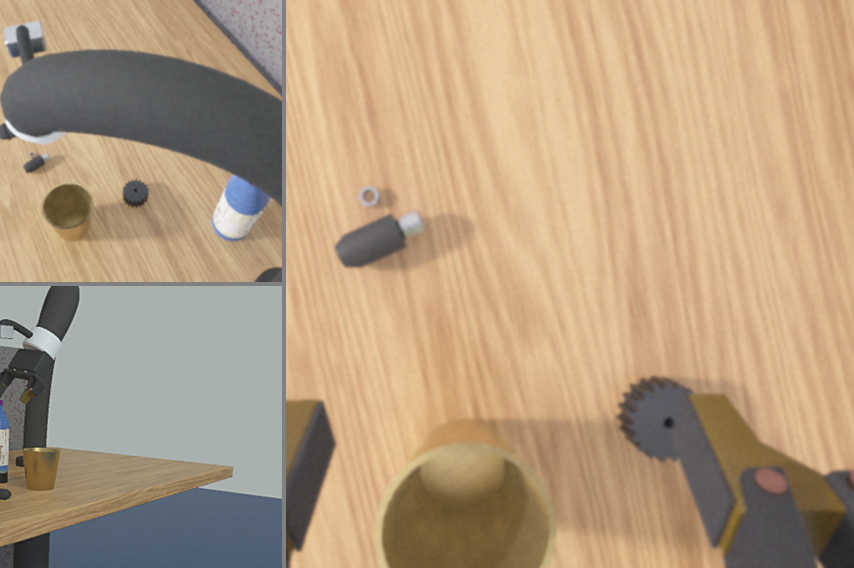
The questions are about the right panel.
(1) Q: distance between the nut located at (364,192) and the surface at (846,240)?
[A] 59.6 cm
[B] 27.5 cm
[C] 129.1 cm
[D] 279.7 cm
Solution: B
(2) how far is it the surface at (288,253) to the cup located at (465,526)
[A] 3.2 cm
[B] 17.1 cm
[C] 5.6 cm
[D] 9.8 cm
Solution: B
(3) Quick one: depth of the cup located at (465,526)?
[A] 16.4 cm
[B] 25.3 cm
[C] 39.1 cm
Solution: B
(4) I'd like the distance from the camera to the gear located at (651,415).
[A] 19.2 cm
[B] 27.4 cm
Solution: B
